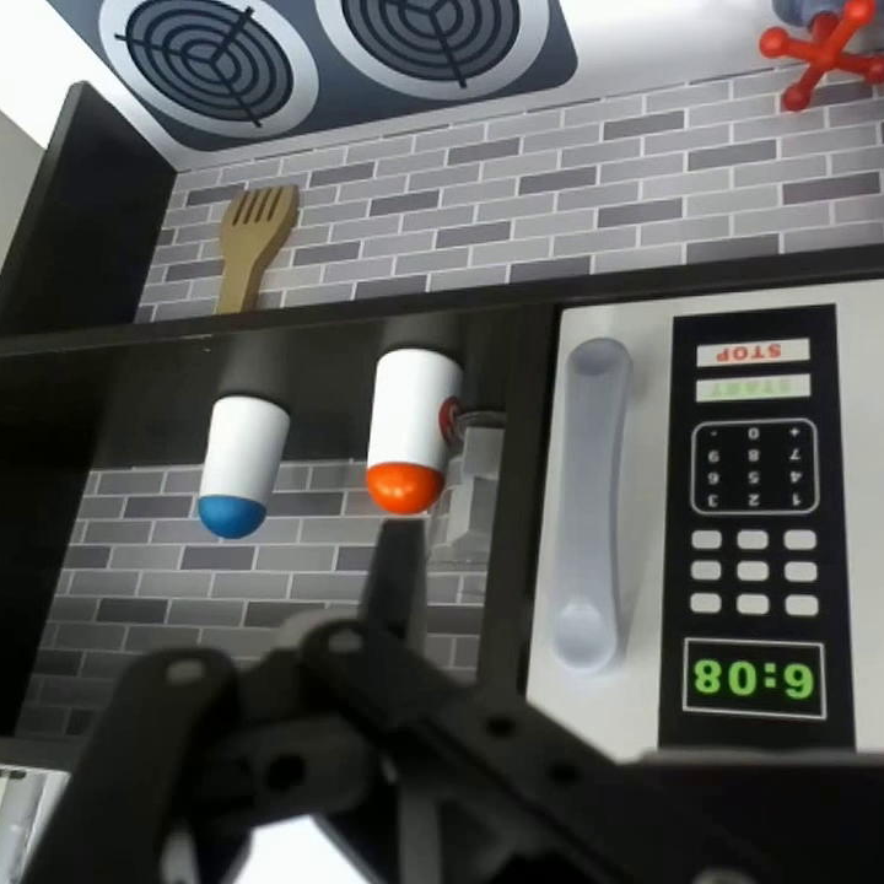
> Along the viewing direction, how far away is the blue-topped shaker at pixel column 246, row 459? No need to be exact. Reply in plain English.
The depth is 380 millimetres.
> how long is the blue-topped shaker at pixel column 246, row 459 actually, not in the image
No need to be exact. Reply in plain English.
close to 61 millimetres
> Does the blue-topped shaker at pixel column 246, row 459 measure less than 60 millimetres from side to side? Answer yes or no.
yes
> Seen from the camera, which is farther off, the open shelf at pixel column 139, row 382 or the orange-topped shaker at pixel column 411, row 424? Reply in plain English.
Looks like the open shelf.
